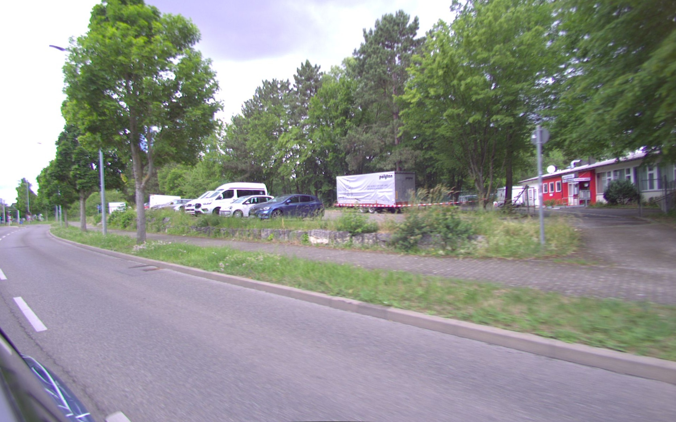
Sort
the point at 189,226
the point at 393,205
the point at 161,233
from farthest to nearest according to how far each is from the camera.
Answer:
the point at 393,205
the point at 161,233
the point at 189,226

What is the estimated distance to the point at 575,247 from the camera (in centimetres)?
848

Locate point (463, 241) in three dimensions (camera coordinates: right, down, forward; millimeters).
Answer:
(3198, 754, 8603)

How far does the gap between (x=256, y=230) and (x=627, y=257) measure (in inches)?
498

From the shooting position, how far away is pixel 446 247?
29.0 feet

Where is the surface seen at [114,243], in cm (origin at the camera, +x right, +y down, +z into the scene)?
(-1017, 153, 1639)

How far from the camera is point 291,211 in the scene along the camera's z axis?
1511 cm

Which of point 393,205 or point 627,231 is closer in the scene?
point 627,231

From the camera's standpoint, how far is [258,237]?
14.6 m

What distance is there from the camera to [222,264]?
880 centimetres

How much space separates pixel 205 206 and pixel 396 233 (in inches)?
623

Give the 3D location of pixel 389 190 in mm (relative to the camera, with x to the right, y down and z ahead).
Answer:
(4169, -1356, 25878)

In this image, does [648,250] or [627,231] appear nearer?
[648,250]

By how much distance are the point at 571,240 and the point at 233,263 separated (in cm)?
819

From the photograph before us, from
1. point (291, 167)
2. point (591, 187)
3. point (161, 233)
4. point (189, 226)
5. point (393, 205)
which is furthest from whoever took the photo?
point (591, 187)

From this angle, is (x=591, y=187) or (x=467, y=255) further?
(x=591, y=187)

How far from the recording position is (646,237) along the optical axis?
9738mm

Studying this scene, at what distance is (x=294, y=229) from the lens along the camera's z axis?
13887 mm

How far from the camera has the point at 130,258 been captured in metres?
12.1

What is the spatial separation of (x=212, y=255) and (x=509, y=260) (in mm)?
7913

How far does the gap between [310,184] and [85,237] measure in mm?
20525

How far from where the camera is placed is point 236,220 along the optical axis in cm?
1740

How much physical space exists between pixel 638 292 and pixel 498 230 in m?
4.10
